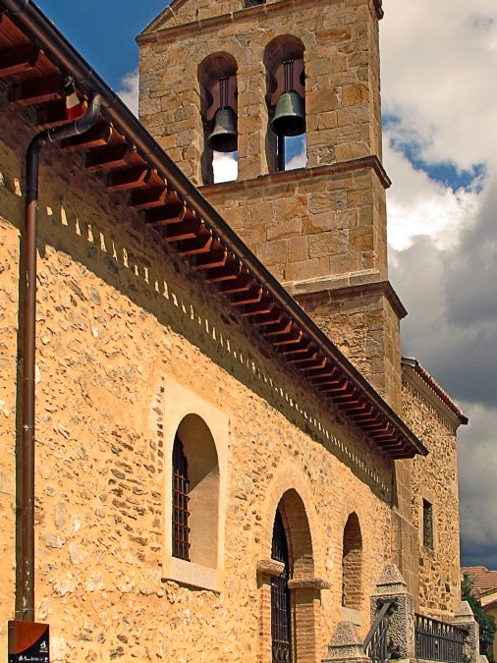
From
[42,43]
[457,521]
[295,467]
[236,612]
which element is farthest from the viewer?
[457,521]

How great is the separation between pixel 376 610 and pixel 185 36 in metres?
13.9

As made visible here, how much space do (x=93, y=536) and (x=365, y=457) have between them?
33.0 ft

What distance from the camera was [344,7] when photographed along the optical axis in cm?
2045

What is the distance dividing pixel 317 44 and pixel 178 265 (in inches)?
428

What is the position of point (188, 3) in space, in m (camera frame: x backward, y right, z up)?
(-21.65, -1.20, 6.57)

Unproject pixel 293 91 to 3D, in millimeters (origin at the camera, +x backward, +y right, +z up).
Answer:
(-20500, 861, 4582)

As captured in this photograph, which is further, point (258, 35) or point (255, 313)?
point (258, 35)

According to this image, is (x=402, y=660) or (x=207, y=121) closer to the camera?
(x=402, y=660)

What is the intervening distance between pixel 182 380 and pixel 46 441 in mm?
2746

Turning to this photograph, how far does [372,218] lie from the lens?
765 inches

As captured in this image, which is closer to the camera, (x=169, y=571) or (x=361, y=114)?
(x=169, y=571)

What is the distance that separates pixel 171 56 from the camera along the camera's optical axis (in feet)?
69.7

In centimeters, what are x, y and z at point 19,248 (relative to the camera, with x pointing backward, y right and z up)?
(-806, -172, 62)

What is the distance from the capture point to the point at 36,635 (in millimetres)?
7048

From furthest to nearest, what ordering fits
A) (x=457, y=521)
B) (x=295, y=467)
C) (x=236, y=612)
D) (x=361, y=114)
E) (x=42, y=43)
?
(x=457, y=521)
(x=361, y=114)
(x=295, y=467)
(x=236, y=612)
(x=42, y=43)

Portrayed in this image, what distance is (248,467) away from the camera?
1219cm

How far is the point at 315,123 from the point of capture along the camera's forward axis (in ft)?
66.7

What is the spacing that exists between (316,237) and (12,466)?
13002 mm

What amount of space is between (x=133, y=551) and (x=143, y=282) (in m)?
2.56

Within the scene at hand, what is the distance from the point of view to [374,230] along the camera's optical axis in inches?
766

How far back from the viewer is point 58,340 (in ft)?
27.7

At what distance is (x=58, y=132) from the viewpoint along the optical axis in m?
8.46
